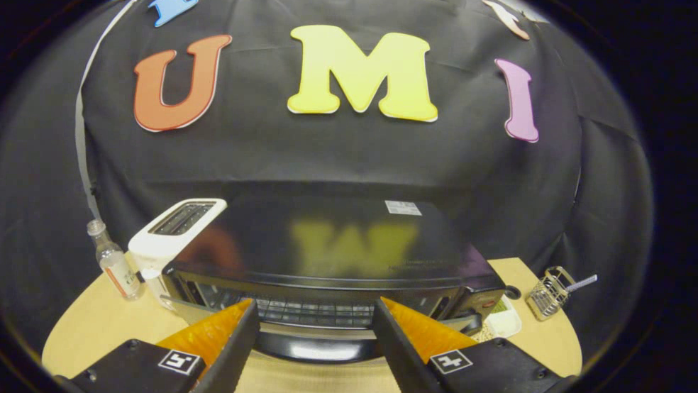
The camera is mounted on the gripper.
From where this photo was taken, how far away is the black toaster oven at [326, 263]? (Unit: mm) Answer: Roughly 189 mm.
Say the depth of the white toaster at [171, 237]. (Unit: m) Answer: Looks like 0.251 m.
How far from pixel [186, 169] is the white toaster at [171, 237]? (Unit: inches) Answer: That's roughly 11.4 in.
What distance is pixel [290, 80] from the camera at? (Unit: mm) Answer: The depth is 440 mm.
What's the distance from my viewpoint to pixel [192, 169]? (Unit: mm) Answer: Its depth is about 458 mm.
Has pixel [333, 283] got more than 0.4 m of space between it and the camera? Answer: No
